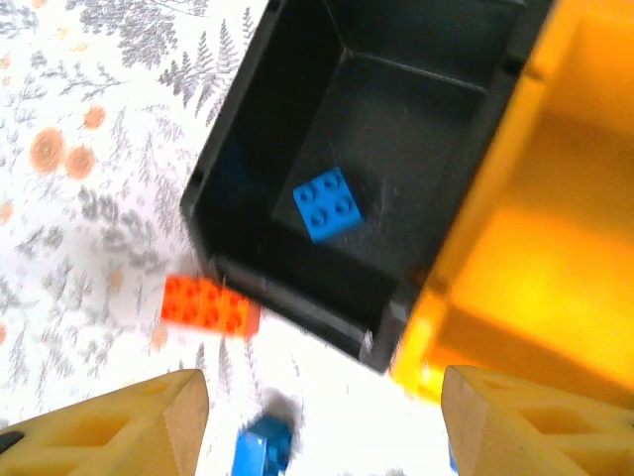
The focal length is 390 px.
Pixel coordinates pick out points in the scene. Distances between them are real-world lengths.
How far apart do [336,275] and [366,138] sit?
0.087 m

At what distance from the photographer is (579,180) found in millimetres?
203

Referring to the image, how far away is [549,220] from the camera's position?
0.205 metres

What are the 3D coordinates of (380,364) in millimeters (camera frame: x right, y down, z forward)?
(30, 61, 187)

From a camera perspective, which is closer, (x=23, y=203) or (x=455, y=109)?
(x=455, y=109)

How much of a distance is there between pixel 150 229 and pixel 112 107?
0.361 feet

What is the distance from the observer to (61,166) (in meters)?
0.322

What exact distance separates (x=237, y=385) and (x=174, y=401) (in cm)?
19.3

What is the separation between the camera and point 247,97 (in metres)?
0.184

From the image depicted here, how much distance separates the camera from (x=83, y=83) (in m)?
0.323

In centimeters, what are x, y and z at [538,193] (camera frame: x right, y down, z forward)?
(11.8, -2.4, 20.8)

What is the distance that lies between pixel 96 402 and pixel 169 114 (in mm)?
262

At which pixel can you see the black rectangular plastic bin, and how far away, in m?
(416,59), 0.227 m

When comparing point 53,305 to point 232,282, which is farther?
point 53,305

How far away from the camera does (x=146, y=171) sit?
0.966 ft

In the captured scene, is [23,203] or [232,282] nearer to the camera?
[232,282]

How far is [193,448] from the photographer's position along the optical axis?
8.5cm

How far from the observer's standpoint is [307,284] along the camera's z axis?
24.5 centimetres
